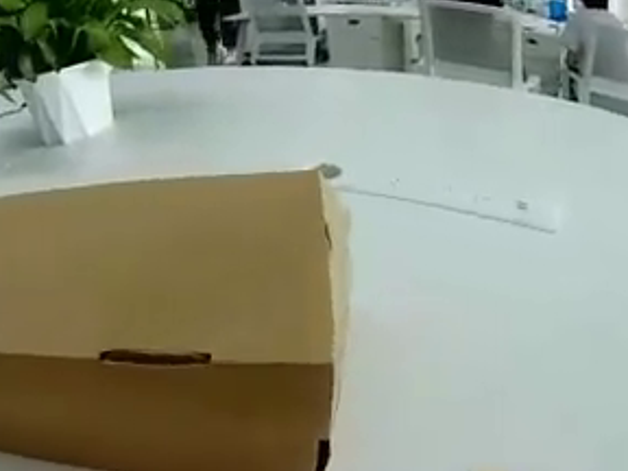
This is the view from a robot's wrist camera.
In this image, the depth of the white bench located at 552,336 is roughly 27.9cm.
The potted plant located at 55,31 and the white bench located at 552,336 sit about 70.0cm from each other.
In terms of distance to the camera, between the potted plant located at 55,31 and the cardboard shoe box located at 105,315 the larger belongs to the potted plant.
As the crow flies, the cardboard shoe box located at 105,315 to the surface at 363,349 is 16.2cm.
The surface at 373,317 lies at a distance from the surface at 472,166 of about 29.4cm.
Of the pair the surface at 297,360 and the surface at 472,166, the one farther out is the surface at 472,166.
The camera is separated from the surface at 373,317 by 29.9cm.
